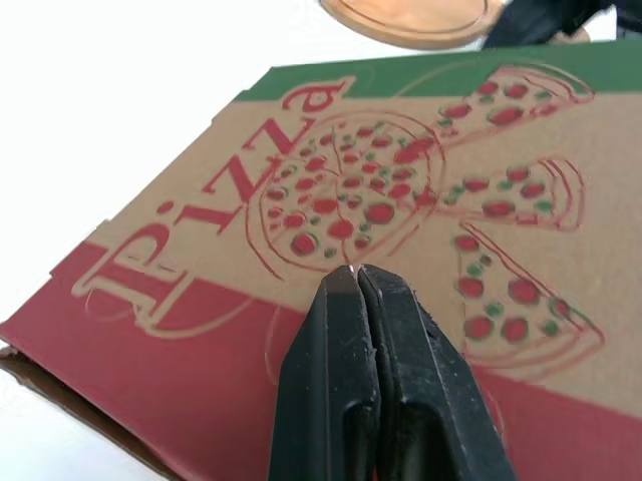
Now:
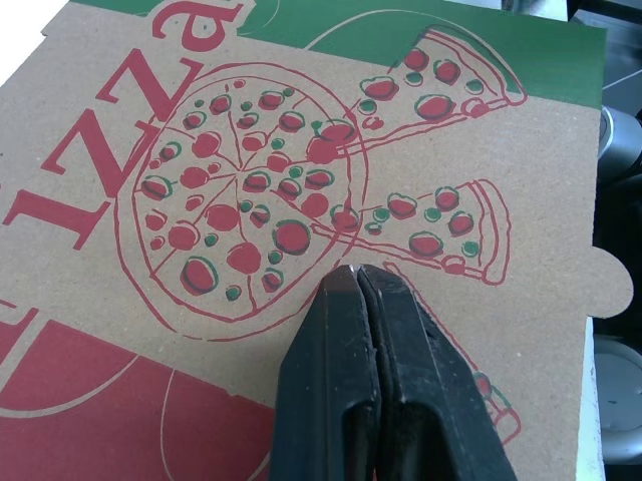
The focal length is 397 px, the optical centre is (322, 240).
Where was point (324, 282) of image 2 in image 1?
on the gripper
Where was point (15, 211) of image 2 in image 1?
[180, 217]
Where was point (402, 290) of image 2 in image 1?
on the gripper
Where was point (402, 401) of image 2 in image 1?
on the gripper
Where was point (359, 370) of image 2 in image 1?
on the gripper
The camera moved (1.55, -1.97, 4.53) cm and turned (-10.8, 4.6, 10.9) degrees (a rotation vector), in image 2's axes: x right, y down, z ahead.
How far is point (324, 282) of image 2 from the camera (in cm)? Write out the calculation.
Same point in image 1: it moves with the camera, so can't triangulate
Depth ~ 8.7 cm
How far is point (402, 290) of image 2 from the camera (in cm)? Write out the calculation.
Same point in image 1: it moves with the camera, so can't triangulate
Depth ~ 7.7 cm
